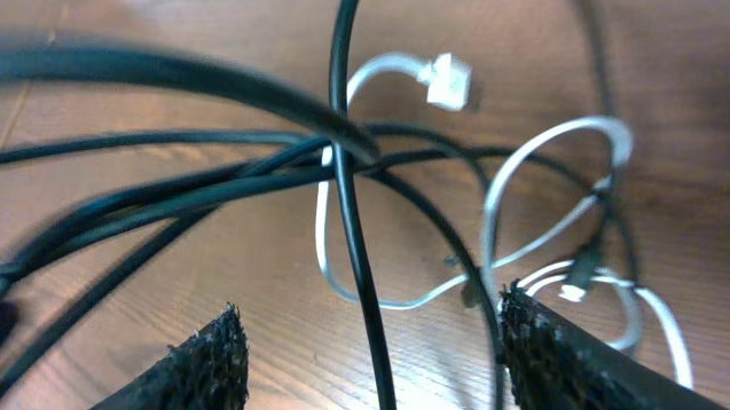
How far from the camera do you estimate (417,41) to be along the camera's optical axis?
1.063ft

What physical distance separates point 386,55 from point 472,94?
0.092m

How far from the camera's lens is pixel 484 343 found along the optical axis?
23.8 cm

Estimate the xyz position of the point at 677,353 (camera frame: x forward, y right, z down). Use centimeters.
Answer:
(19.8, 16.6, 7.9)

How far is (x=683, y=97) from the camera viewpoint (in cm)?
22.9

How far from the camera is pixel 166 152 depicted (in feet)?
1.412

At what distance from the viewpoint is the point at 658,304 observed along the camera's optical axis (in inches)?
8.13

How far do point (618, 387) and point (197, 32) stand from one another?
1.796ft

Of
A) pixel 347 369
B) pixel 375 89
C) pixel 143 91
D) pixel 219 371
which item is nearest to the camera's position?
pixel 219 371

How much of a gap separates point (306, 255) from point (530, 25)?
0.830 feet

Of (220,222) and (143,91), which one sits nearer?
(220,222)

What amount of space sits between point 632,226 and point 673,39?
0.418 feet

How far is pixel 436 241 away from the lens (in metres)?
0.269

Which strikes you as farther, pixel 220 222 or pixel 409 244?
pixel 220 222

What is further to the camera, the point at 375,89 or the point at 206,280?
the point at 206,280

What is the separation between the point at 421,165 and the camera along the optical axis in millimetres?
290

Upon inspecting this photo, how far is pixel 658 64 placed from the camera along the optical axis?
0.239 meters

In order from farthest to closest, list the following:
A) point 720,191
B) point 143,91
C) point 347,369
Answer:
point 143,91
point 347,369
point 720,191

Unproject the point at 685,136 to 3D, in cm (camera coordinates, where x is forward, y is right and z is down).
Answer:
(22.2, 19.2, -4.1)

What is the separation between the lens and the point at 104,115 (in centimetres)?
51.4

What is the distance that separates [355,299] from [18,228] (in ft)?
1.823

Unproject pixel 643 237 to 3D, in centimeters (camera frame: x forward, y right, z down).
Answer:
(21.8, 16.3, 1.9)

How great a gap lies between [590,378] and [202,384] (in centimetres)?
7.2
